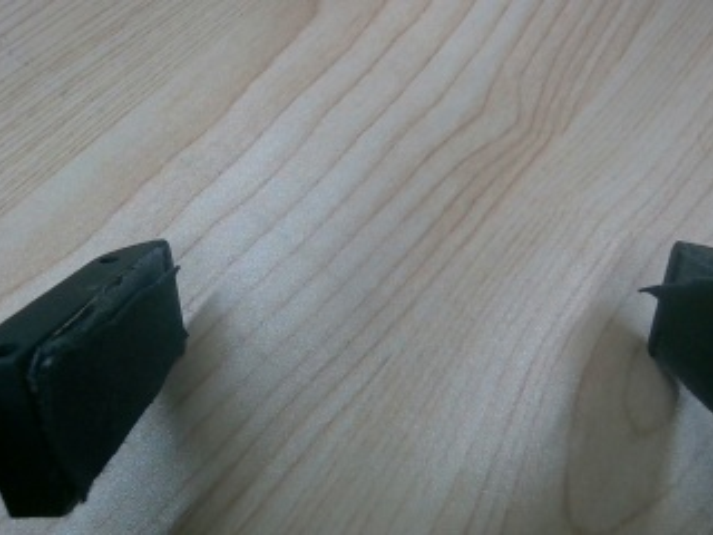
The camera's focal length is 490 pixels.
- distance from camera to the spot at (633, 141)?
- 112 mm
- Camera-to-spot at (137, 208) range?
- 110 mm
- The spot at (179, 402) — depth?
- 93 mm
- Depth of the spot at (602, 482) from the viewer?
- 85 mm
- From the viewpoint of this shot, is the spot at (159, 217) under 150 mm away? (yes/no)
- yes
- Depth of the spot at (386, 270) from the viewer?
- 102 mm
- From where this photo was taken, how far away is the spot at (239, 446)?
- 90 mm
